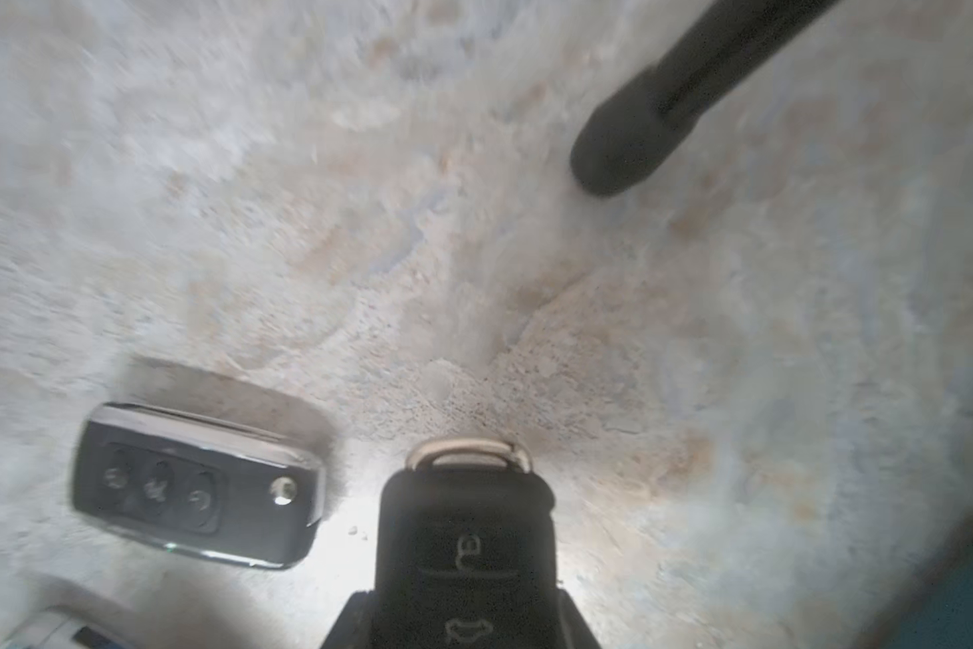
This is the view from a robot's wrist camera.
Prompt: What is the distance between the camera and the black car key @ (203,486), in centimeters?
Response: Looks like 12.4 centimeters.

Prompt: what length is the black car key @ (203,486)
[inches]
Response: Somewhere around 2.7 inches.

